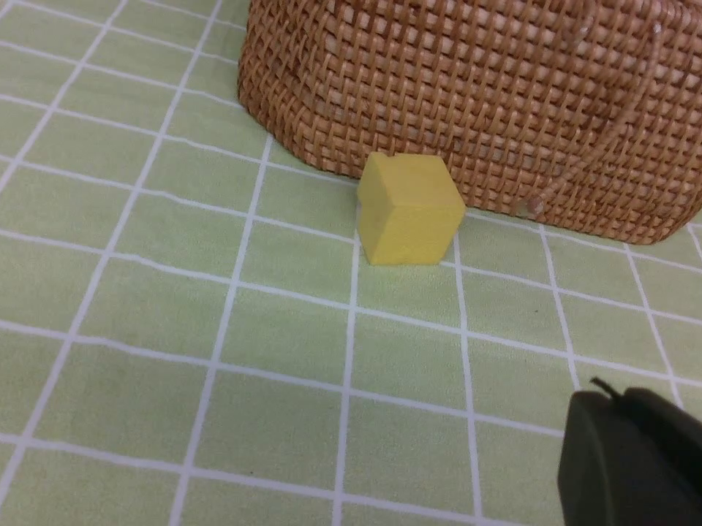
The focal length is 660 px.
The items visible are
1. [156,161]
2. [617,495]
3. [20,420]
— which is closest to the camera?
[617,495]

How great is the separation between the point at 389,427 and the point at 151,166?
151mm

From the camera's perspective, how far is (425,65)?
0.866ft

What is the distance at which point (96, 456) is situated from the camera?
0.192 meters

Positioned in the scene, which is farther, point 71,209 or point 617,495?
point 71,209

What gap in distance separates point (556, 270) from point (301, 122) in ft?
0.464

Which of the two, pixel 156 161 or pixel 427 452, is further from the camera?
pixel 156 161

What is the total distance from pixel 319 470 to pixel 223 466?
0.030 meters

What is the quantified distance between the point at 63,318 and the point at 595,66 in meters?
0.218

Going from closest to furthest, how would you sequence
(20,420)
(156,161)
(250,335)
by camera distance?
1. (20,420)
2. (250,335)
3. (156,161)

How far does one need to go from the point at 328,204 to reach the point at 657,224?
167 millimetres

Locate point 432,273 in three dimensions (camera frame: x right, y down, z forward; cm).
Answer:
(3.6, 0.5, 29.1)

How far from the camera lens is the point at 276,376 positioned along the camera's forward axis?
0.229 metres

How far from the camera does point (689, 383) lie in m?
0.292

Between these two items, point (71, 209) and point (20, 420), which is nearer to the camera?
point (20, 420)

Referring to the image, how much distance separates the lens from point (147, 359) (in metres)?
0.219

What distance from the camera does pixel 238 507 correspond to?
0.194 m

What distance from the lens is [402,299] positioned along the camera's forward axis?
0.903ft

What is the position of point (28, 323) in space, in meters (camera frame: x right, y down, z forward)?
(-0.104, 0.020, 0.215)

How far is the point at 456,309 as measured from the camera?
280 mm

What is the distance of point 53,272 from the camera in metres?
0.232

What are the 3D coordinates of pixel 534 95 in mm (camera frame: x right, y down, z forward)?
(75, -69, 271)

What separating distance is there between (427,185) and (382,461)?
110 millimetres
